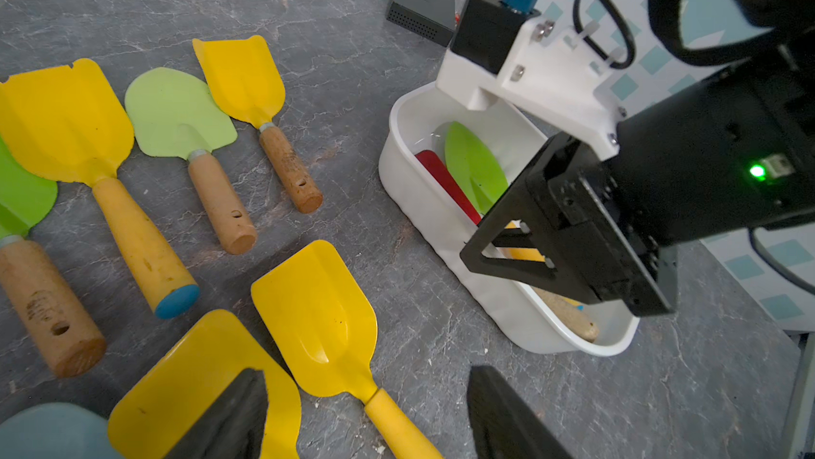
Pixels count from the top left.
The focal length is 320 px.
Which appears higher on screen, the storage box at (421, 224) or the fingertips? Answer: In the image, the storage box at (421, 224) appears higher than the fingertips.
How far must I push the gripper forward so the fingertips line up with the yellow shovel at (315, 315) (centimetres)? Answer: To be level with the yellow shovel at (315, 315), the gripper must still advance 10.3 cm.
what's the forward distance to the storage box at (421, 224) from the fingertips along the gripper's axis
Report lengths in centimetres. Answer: Along the gripper's pointing direction, the storage box at (421, 224) lies ahead of the fingertips by 18.6 cm.
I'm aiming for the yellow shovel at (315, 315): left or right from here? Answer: In this image, the yellow shovel at (315, 315) sits on the gripper's left.
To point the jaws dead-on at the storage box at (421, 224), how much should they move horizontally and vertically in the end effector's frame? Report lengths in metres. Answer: Aligning the claw with the storage box at (421, 224) in the tool frame takes 0.053 m right and 0.057 m down.
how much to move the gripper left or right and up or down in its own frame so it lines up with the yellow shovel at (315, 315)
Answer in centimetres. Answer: To center the yellow shovel at (315, 315) on the tool axis, the gripper moves 3.2 cm left and 7.6 cm down.
